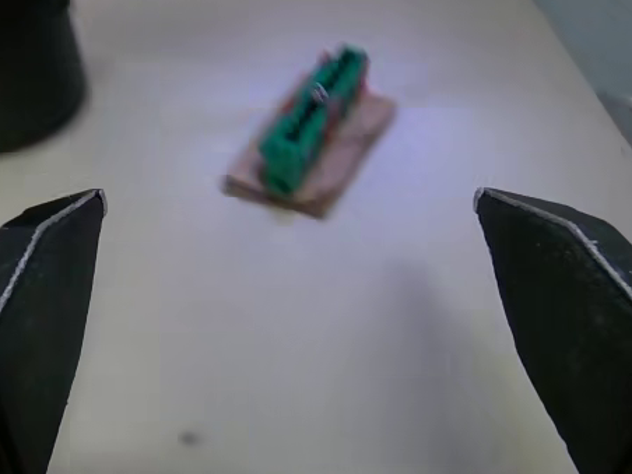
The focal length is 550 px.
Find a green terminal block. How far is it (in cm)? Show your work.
Location: (291, 146)
Opposite edges: (288, 103), (333, 132)
Span in the image = √((333 − 288)² + (132 − 103)²) = 54 px
True span ≈ 1.4 cm
Depth = focal length × true span ÷ span in the image = 550 × 1.4 ÷ 54 = 14.3 cm
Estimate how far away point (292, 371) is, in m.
0.100
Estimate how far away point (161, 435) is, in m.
0.092
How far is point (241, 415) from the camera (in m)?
0.095
